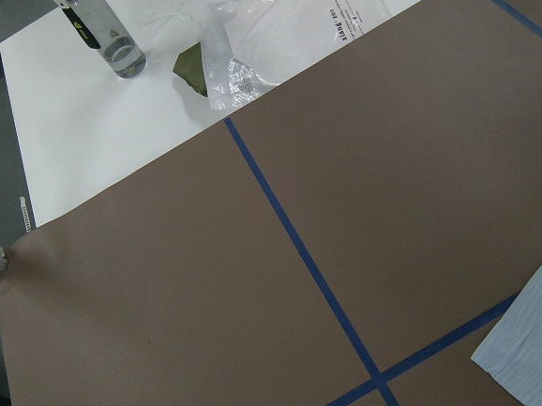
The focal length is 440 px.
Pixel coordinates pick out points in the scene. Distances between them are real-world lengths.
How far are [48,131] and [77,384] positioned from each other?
0.554 meters

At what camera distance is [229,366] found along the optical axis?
475mm

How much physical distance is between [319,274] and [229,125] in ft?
0.850

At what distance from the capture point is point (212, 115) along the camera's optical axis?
0.776 meters

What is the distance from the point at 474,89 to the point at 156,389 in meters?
0.520

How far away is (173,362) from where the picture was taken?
494 millimetres

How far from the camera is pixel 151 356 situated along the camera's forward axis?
19.83 inches

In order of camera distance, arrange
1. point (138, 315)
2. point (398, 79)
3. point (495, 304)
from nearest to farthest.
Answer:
point (495, 304) → point (138, 315) → point (398, 79)

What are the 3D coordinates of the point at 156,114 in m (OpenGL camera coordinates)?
(-0.214, 0.164, -0.816)

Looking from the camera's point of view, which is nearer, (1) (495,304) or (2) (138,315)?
(1) (495,304)

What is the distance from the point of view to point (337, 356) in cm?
44.8

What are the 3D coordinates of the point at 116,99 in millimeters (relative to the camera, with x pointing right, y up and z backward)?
(-304, 203, -864)

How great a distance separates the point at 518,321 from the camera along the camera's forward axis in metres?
0.416

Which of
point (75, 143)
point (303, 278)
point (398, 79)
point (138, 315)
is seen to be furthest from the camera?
point (75, 143)

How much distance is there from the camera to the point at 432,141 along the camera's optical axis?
1.721 ft

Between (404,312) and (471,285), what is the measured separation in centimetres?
7.3

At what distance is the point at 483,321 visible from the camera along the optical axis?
16.74 inches

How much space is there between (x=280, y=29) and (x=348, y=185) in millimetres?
420

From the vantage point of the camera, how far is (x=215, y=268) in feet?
1.740

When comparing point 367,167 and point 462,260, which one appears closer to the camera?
point 462,260

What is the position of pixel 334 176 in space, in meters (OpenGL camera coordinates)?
(0.079, 0.033, -0.541)

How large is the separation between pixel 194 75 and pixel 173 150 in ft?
0.703
